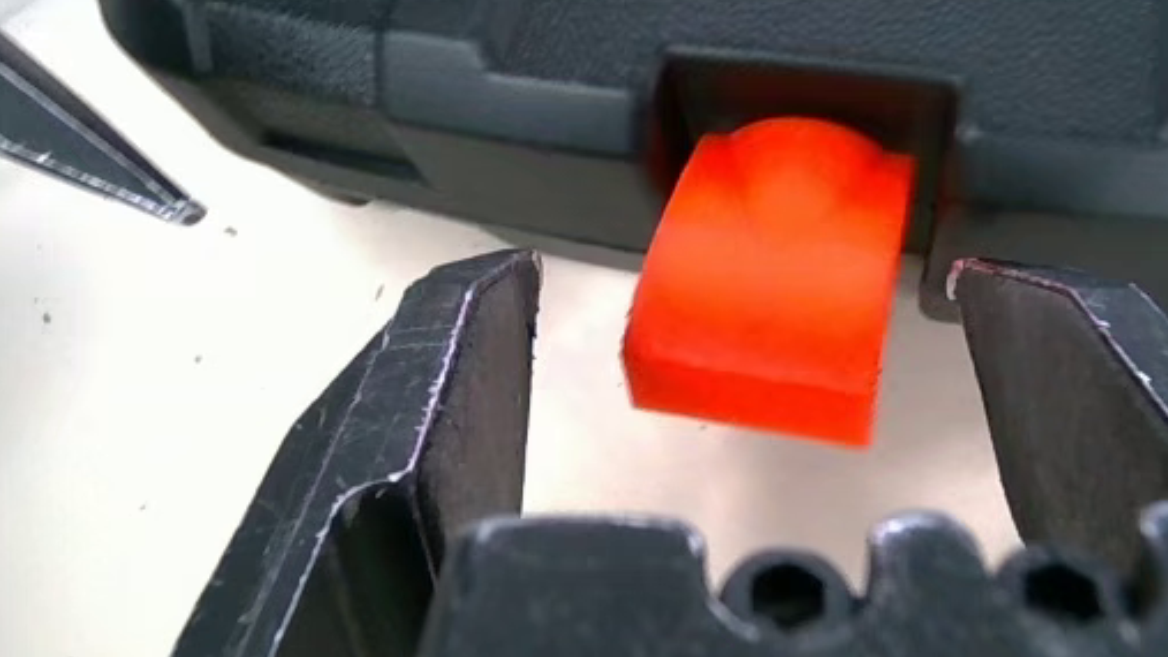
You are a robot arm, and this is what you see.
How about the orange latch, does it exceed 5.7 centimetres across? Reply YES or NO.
NO
